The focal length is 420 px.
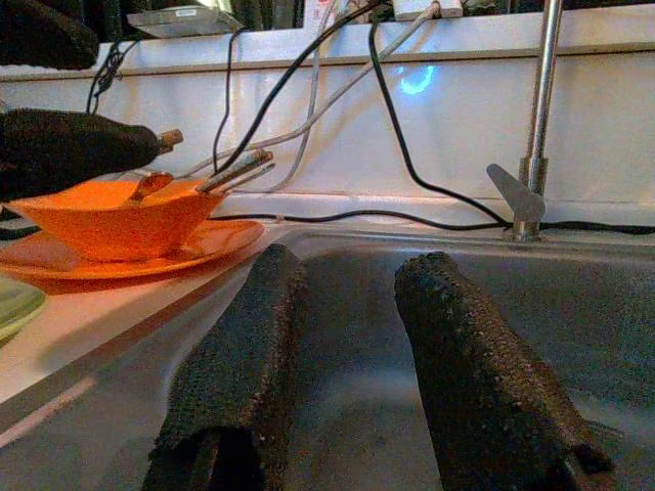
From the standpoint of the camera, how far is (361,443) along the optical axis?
385mm

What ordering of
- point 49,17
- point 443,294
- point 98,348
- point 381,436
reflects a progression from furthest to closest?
1. point 381,436
2. point 98,348
3. point 49,17
4. point 443,294

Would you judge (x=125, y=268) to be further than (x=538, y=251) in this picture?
No

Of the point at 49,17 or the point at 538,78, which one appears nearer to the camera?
the point at 49,17

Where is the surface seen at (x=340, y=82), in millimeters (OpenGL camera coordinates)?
(18, 191, -494)

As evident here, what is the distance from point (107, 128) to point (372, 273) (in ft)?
1.025

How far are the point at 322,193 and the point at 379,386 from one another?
0.240m

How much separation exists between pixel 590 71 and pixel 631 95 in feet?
0.166

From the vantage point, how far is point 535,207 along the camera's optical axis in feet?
1.315

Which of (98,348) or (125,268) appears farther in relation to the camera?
(125,268)

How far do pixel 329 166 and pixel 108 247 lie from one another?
0.275 metres

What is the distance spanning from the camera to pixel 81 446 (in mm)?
134

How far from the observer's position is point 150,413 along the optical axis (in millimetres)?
160

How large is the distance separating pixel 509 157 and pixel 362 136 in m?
0.168

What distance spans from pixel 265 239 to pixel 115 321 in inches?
8.34

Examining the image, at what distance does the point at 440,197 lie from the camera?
487 mm

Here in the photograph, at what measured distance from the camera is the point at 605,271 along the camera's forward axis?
39.1 cm

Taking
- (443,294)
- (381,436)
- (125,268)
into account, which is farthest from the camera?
(381,436)

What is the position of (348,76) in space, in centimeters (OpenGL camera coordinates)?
(2.8, 19.8, -49.4)

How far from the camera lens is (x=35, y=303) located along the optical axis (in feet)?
0.803

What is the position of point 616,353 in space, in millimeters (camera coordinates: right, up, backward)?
(283, -109, -396)

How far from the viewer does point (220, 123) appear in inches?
20.99

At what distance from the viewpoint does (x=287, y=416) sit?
0.216 feet
